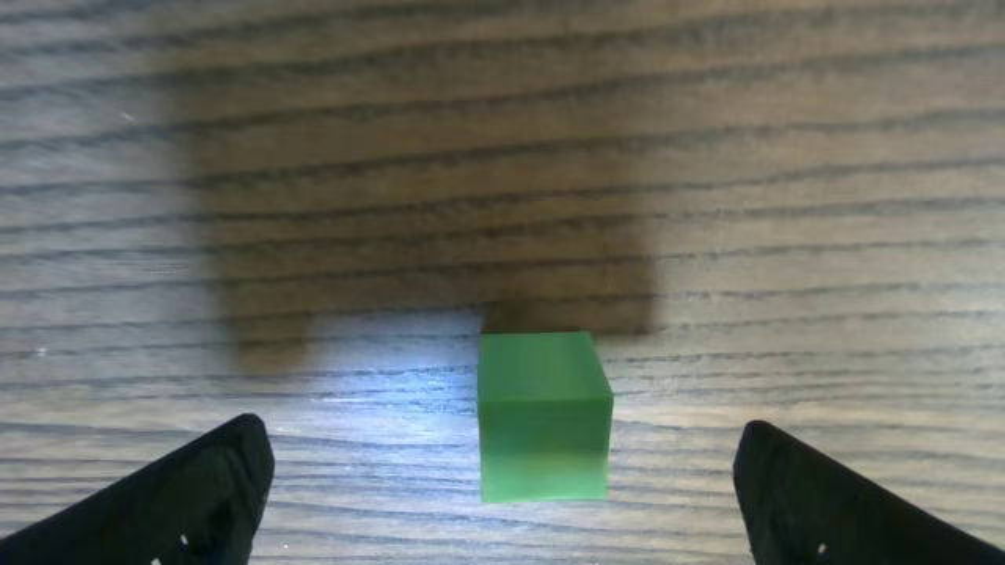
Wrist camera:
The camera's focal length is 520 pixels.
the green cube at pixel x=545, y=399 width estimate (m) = 0.025
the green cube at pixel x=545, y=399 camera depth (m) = 0.098
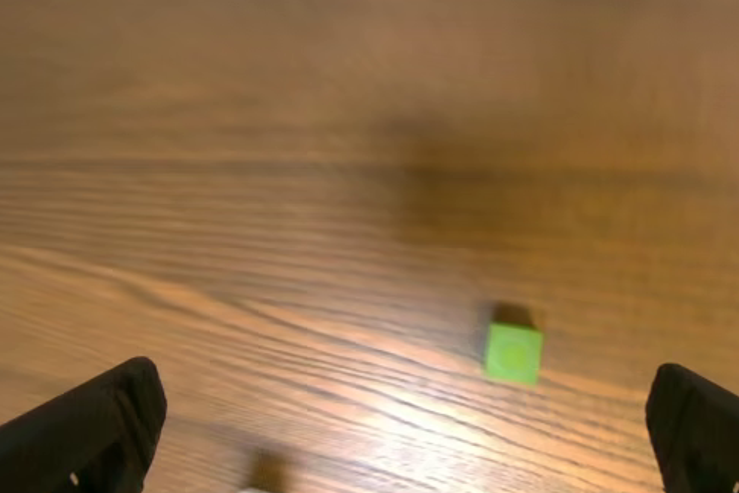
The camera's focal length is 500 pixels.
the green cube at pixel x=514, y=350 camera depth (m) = 0.260
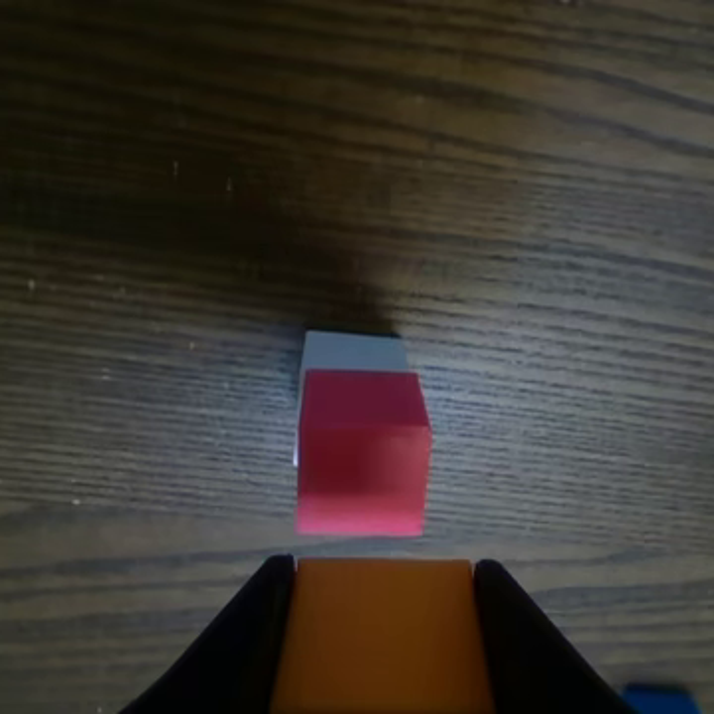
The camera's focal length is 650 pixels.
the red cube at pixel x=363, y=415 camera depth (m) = 0.127
